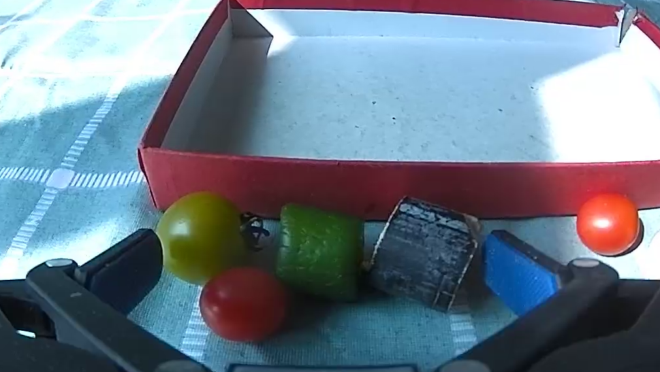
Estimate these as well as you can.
(1) If the arm on the image's left takes whichever of the two is further left, which does it take, the yellow-green tomato at (x=200, y=230) or the green chunk?
a. the yellow-green tomato
b. the green chunk
Solution: a
(2) Is the claim 'the yellow-green tomato at (x=200, y=230) is not on the left side of the photo' correct?
a. yes
b. no
Solution: b
(3) If someone viewed this photo upside down, would the green chunk look lower than the red tomato at (x=244, y=301) to them?
a. no
b. yes
Solution: b
